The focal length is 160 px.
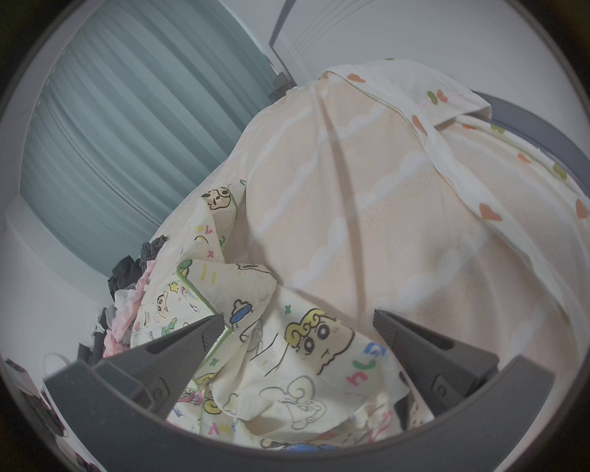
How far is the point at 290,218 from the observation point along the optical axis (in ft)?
0.495

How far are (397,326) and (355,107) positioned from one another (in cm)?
19.9

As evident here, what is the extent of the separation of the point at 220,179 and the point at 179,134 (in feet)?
3.422

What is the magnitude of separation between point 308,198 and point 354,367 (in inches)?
5.25

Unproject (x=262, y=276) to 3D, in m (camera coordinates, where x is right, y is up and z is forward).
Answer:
(-0.027, -0.033, 0.128)

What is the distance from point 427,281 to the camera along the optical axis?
7.6 centimetres

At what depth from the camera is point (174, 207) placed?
1.314 m

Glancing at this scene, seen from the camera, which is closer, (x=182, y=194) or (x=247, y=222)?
(x=247, y=222)

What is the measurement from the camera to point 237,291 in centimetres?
10.9

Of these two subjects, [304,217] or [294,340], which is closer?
[294,340]

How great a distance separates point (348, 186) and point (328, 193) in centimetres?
1.8

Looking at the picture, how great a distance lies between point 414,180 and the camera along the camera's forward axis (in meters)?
0.101

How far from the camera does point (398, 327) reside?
6.0 cm

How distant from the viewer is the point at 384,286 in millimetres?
88

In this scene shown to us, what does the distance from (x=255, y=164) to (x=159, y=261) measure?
59.6 cm

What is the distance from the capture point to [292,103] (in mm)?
196

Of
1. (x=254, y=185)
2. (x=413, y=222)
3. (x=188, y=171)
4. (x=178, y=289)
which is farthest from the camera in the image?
(x=188, y=171)

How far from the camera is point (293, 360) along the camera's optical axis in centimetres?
9.2

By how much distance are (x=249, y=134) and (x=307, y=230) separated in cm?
45.5

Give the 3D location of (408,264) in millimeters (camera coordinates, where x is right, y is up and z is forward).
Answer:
(71, -17, 86)

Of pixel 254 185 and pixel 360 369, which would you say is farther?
pixel 254 185

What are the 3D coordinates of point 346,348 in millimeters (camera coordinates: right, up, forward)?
(31, -66, 80)

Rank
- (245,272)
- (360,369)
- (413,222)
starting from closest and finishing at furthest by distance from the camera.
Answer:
(360,369) < (413,222) < (245,272)
